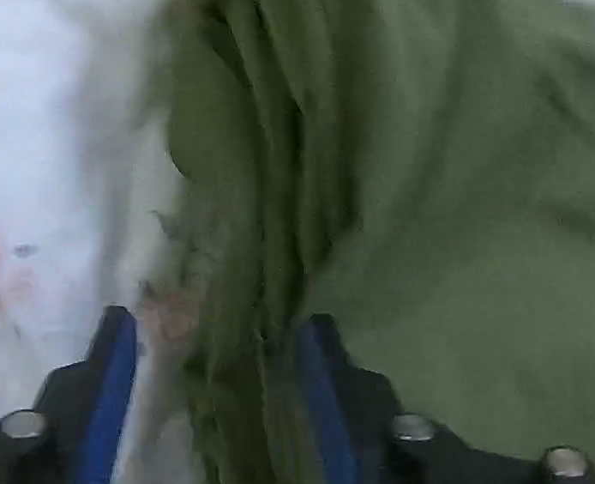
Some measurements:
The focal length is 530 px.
The spot at pixel (514, 139) vs the spot at pixel (111, 361), which is nearer the lens?
(A) the spot at pixel (514, 139) (B) the spot at pixel (111, 361)
B
What depth does the camera see the spot at pixel (441, 130) at?
(A) 58 centimetres (B) 15 centimetres (C) 30 centimetres
B
Tell me how far into the scene the spot at pixel (174, 332) sits, measured from the camera.
(A) 5 centimetres (B) 36 centimetres (C) 9 centimetres (D) 18 centimetres
D
Where along the depth axis is the spot at pixel (453, 238), counting from the camera?
(A) 9 centimetres (B) 17 centimetres
B
Need the closer of the spot at pixel (399, 303) and the spot at pixel (58, 455) to the camera.
(A) the spot at pixel (58, 455) (B) the spot at pixel (399, 303)
A
How far apart, point to point, are the spot at pixel (58, 455) and the spot at pixel (399, 303)?
(A) 4 centimetres (B) 6 centimetres (C) 11 centimetres
C
How far do you reckon the spot at pixel (111, 361) is from the spot at pixel (174, 332)?
(A) 9 centimetres (B) 5 centimetres
A
